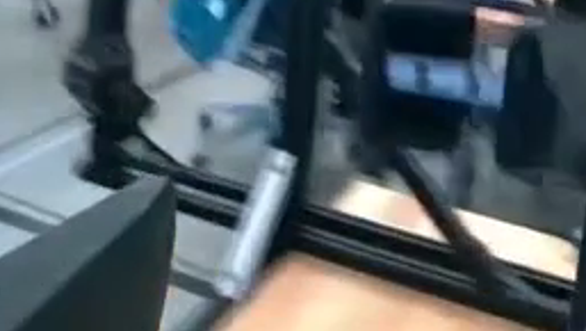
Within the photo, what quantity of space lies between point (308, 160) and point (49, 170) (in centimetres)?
215.5

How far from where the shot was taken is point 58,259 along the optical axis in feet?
0.26

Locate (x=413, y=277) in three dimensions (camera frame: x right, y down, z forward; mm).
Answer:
(121, 110, 751)

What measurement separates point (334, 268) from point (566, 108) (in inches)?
21.66

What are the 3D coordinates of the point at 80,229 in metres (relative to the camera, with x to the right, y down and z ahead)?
(-0.024, 0.007, 0.087)

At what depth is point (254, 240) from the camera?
73.7 centimetres

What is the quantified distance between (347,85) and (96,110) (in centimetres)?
31.5

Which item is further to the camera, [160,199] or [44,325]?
[160,199]

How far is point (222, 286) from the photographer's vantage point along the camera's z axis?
2.370 ft

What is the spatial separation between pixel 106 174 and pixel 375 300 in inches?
14.17

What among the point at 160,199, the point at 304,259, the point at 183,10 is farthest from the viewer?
the point at 183,10

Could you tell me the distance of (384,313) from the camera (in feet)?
2.34

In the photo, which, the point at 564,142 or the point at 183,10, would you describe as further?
the point at 183,10

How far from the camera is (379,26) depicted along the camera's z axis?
0.29 metres

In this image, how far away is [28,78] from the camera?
3.52 metres

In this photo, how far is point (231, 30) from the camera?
2.34 metres

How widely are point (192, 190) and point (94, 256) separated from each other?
0.80 meters

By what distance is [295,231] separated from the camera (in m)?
0.79

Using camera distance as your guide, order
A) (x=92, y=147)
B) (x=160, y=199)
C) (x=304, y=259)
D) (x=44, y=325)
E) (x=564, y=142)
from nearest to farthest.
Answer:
(x=44, y=325)
(x=160, y=199)
(x=564, y=142)
(x=304, y=259)
(x=92, y=147)

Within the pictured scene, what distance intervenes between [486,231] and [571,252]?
0.09 m

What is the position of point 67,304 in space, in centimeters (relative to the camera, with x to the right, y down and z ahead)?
(-2.2, 1.3, 7.3)

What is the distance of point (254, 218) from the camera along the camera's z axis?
742mm
